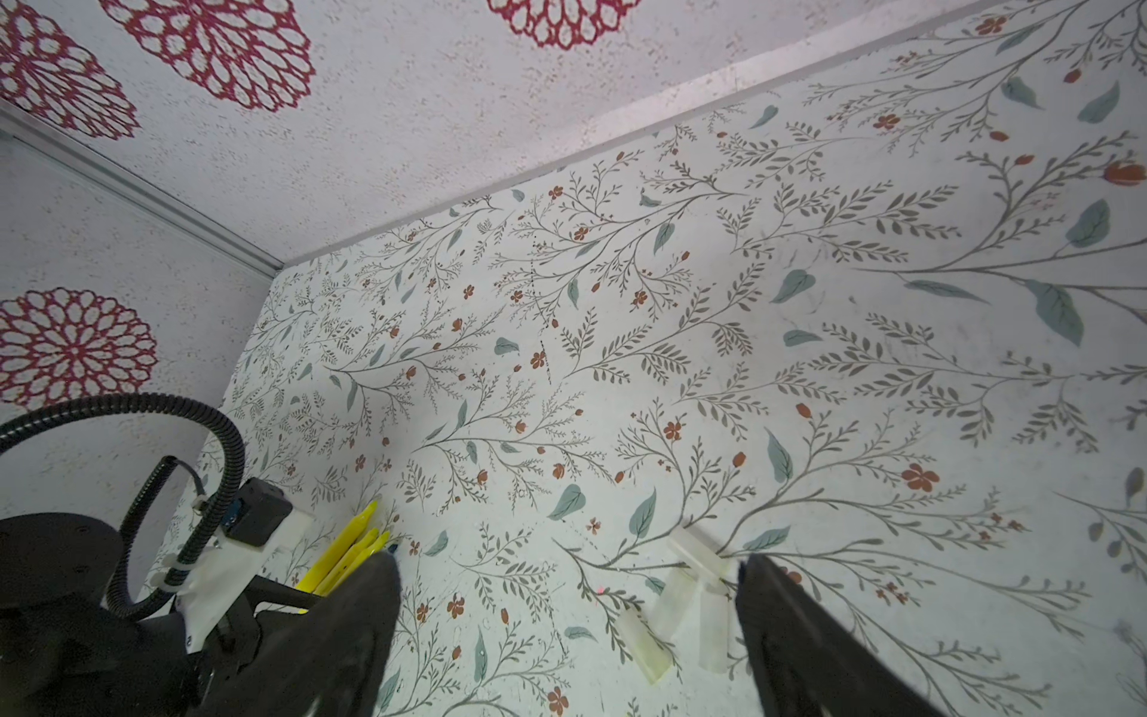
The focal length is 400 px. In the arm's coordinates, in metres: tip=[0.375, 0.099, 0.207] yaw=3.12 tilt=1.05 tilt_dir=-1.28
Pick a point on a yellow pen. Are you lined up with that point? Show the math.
Yellow pen: pixel (356, 526)
Spot straight below the gripper: (721, 586)
Gap right in the image ≈ -0.339 m
Gap up in the image ≈ 0.047 m
Image right, in the arm's axes = (cos(yaw), sin(yaw)) = (cos(3.12), sin(3.12)) = (-1.000, 0.022)
Image up, in the arm's axes = (-sin(yaw), cos(yaw)) = (-0.022, -1.000)
Move = gap right × image right + gap up × image up = -0.339 × (-1.000, 0.022) + 0.047 × (-0.022, -1.000) = (0.338, -0.054) m
Target = tip + move = (0.375, 0.099) + (0.338, -0.054) = (0.713, 0.045) m
Distance to move = √(0.338² + (-0.054)²) = 0.342 m
Lined up (within 0.02 m)? 0.342 ≥ 0.02, so no
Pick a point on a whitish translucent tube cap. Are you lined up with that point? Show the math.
Whitish translucent tube cap: pixel (651, 658)
Spot straight below the gripper: (721, 586)
Gap right in the image ≈ -0.048 m
Gap up in the image ≈ -0.037 m
Image right, in the arm's axes = (cos(yaw), sin(yaw)) = (cos(3.12), sin(3.12)) = (-1.000, 0.022)
Image up, in the arm's axes = (-sin(yaw), cos(yaw)) = (-0.022, -1.000)
Move = gap right × image right + gap up × image up = -0.048 × (-1.000, 0.022) + (-0.037) × (-0.022, -1.000) = (0.049, 0.036) m
Target = tip + move = (0.375, 0.099) + (0.049, 0.036) = (0.424, 0.135) m
Distance to move = √(0.049² + 0.036²) = 0.061 m
Lined up (within 0.02 m)? 0.061 ≥ 0.02, so no
